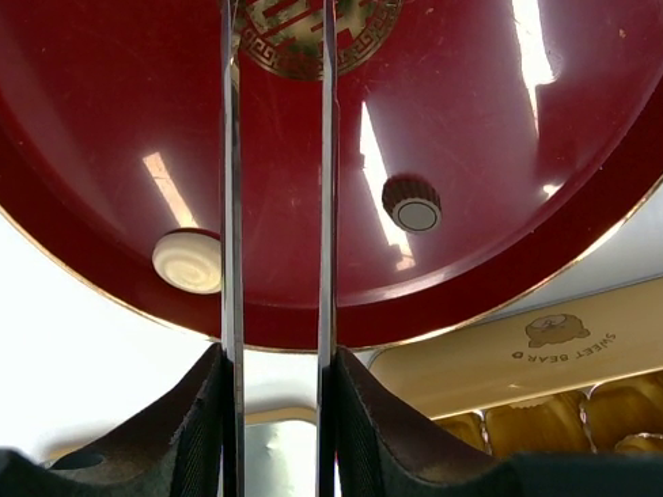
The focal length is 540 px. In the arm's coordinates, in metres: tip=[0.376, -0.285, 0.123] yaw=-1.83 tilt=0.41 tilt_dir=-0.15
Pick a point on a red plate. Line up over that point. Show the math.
Red plate: pixel (541, 87)
Spot straight below the gripper: (291, 229)
Gap right in the image ~ 0.096 m
Gap up in the image ~ 0.062 m
Image right, in the arm's axes = (cos(yaw), sin(yaw)) = (cos(-1.83), sin(-1.83)) = (-0.256, -0.967)
Image up, in the arm's axes = (-sin(yaw), cos(yaw)) = (0.967, -0.256)
Move = gap right * image right + gap up * image up = 0.096 * (-0.256, -0.967) + 0.062 * (0.967, -0.256) = (0.035, -0.109) m
New position = tip + move = (0.376, -0.285) + (0.035, -0.109) = (0.411, -0.394) m
Distance to move = sqrt(0.035**2 + (-0.109)**2) = 0.114 m
Lined up before the move (within 0.02 m)? 0.114 >= 0.02, so no
